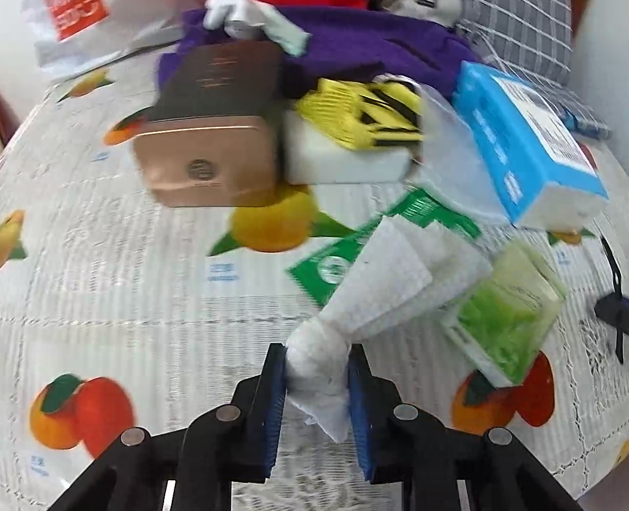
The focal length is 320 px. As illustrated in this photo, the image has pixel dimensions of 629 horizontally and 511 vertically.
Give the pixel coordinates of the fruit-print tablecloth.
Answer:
[114,276]

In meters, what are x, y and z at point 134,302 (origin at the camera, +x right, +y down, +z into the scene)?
(-0.102, 0.025, 0.156)

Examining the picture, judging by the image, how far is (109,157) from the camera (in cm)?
21.6

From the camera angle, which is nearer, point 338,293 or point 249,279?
point 338,293

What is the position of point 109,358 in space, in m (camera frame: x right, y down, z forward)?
(-0.113, 0.055, 0.139)

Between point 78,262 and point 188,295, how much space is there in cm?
9.0

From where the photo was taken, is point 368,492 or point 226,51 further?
point 226,51

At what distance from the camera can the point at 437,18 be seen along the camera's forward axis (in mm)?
354

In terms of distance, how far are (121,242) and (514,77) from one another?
0.367 meters

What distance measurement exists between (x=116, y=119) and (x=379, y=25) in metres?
0.368

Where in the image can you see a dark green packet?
(334, 266)

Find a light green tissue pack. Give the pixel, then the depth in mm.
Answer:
(506, 321), 134 mm

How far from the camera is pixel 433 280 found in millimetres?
108

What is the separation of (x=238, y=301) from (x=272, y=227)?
0.166 feet

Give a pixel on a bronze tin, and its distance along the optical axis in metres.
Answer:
[207,163], 0.162 metres

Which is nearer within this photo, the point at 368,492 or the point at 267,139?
the point at 368,492

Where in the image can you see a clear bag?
[452,163]

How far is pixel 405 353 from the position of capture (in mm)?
154

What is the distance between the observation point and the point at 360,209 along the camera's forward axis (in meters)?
0.200

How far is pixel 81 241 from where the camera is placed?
0.174 m

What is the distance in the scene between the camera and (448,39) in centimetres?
32.2

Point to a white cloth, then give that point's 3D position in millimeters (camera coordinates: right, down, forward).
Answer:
[391, 276], at (28, 8, 113)

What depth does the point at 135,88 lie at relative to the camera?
0.271m
